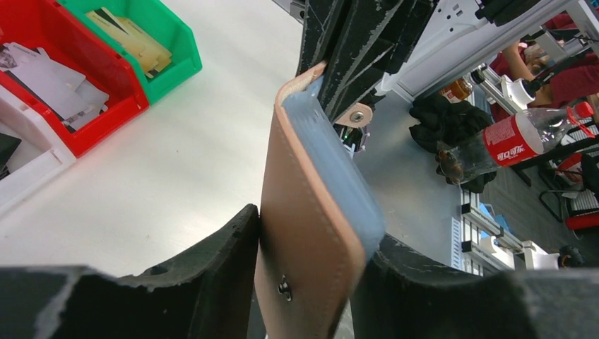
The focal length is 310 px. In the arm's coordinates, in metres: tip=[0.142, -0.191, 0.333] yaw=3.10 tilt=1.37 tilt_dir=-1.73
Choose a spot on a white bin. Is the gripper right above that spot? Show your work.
White bin: pixel (42, 158)
Going straight down, the gripper lands at: (179, 279)
Gap right in the image ≈ -0.173 m
Gap up in the image ≈ 0.112 m
Image right, in the arm's axes = (cos(yaw), sin(yaw)) = (cos(3.10), sin(3.10)) = (-0.999, 0.042)
Image up, in the arm's axes = (-sin(yaw), cos(yaw)) = (-0.042, -0.999)
Move = gap right · image right + gap up · image up = -0.173 · (-0.999, 0.042) + 0.112 · (-0.042, -0.999) = (0.168, -0.119) m
Target = tip + move = (0.142, -0.191) + (0.168, -0.119) = (0.310, -0.310) m
Length of the move = √(0.168² + (-0.119)²) = 0.206 m
Lined up (within 0.02 m)? 0.206 ≥ 0.02, so no
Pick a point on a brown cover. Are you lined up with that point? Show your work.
Brown cover: pixel (311, 250)
Going straight down, the gripper lands at: (179, 279)
Gap right in the image ≈ -0.022 m (as if seen from straight overhead; perspective puts the point's pixel right of the landing spot)
Gap up in the image ≈ -0.031 m (as if seen from straight overhead; perspective puts the point's pixel above the landing spot)
Image right, in the arm's axes = (cos(yaw), sin(yaw)) = (cos(3.10), sin(3.10)) = (-0.999, 0.042)
Image up, in the arm's axes = (-sin(yaw), cos(yaw)) = (-0.042, -0.999)
Move = gap right · image right + gap up · image up = -0.022 · (-0.999, 0.042) + (-0.031) · (-0.042, -0.999) = (0.023, 0.030) m
Target = tip + move = (0.142, -0.191) + (0.023, 0.030) = (0.165, -0.161) m
Length of the move = √(0.023² + 0.030²) = 0.038 m
Lined up (within 0.02 m)? 0.038 ≥ 0.02, so no
